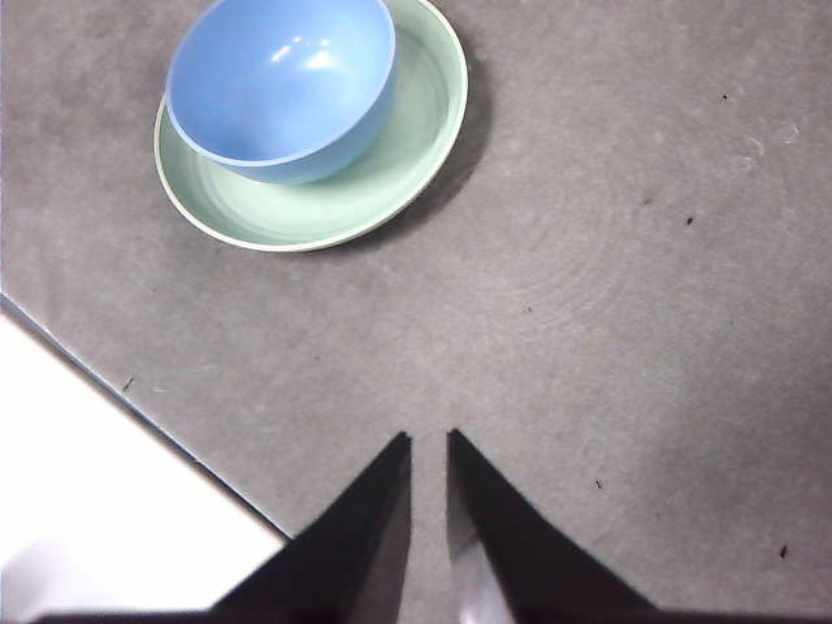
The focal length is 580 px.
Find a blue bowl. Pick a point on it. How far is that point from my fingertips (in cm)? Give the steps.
Where the fingertips would meet: at (431, 450), depth ≈ 12.3 cm
Blue bowl: at (281, 83), depth ≈ 38.1 cm
Forward = object depth - fingertip depth = 38.1 - 12.3 = 25.8 cm
Right of the fingertips ≈ -9.5 cm
Down from the fingertips ≈ -17.6 cm
Straight-line distance = √(forward² + right² + down²) = √(25.8² + (-9.5)² + (-17.6)²) = 32.6 cm
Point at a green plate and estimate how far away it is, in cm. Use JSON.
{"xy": [247, 213], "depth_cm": 36.3}
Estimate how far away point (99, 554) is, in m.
0.312
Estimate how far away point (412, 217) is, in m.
0.348
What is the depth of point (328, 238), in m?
0.329
